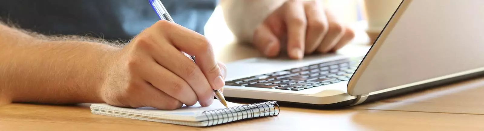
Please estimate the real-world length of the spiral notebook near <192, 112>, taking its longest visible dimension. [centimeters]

15.5

